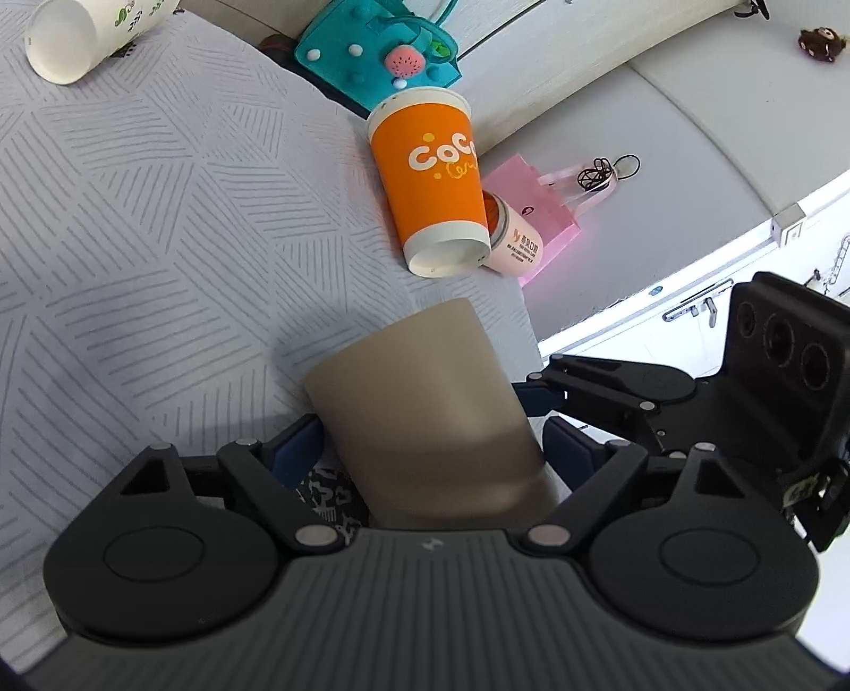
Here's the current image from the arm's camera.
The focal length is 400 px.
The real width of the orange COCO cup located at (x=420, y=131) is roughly 0.069 m.
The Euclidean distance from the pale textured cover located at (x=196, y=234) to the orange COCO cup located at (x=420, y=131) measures 0.180 m.
